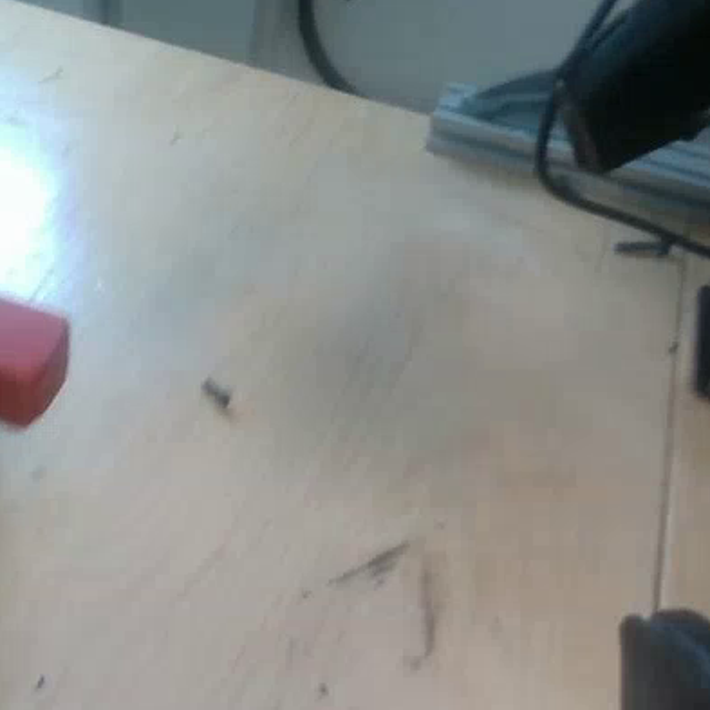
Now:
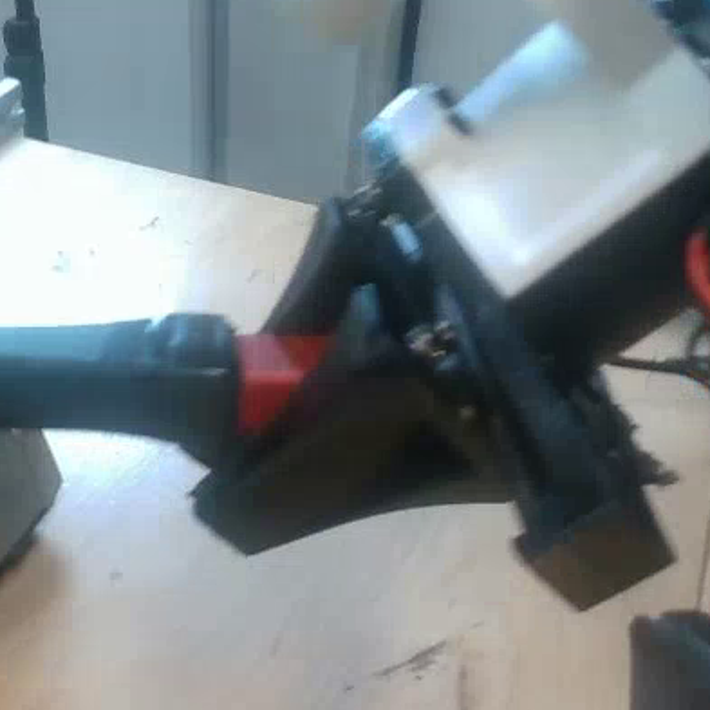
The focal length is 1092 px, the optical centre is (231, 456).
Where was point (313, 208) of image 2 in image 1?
[235, 65]
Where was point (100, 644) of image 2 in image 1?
[26, 552]
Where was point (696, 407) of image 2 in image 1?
[652, 295]
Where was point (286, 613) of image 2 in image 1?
[232, 515]
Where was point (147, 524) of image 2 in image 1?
[71, 417]
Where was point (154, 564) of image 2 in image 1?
[82, 462]
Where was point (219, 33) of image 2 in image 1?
out of view
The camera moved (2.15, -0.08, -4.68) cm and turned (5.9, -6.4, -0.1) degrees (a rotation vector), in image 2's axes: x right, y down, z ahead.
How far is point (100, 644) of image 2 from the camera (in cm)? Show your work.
In image 1: (26, 552)
Lens distortion: small
Without the rotation = (26, 552) rotated by (-5.9, 6.4, 0.1) degrees = (148, 664)
Shift in x = 148 − 100 = 48 px
Pixels from centre = 148 − 231 = -83 px
Depth = (focal length × move right − pixels from centre × move ahead) / shift = (1092 × 2.15 − (-83) × (-4.68)) / 48 = (2347.8 − 388.44) / 48 = 1959.36 / 48 = 40.8 cm
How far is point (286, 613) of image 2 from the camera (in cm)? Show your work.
In image 1: (232, 515)
Lens distortion: small
Without the rotation = (232, 515) rotated by (-5.9, 6.4, 0.1) degrees = (355, 630)
Shift in x = 355 − 286 = 69 px
Pixels from centre = 355 − 231 = 124 px
Depth = (focal length × move right − pixels from centre × move ahead) / shift = (1092 × 2.15 − 124 × (-4.68)) / 69 = (2347.8 − (-580.32)) / 69 = 2928.12 / 69 = 42.4 cm
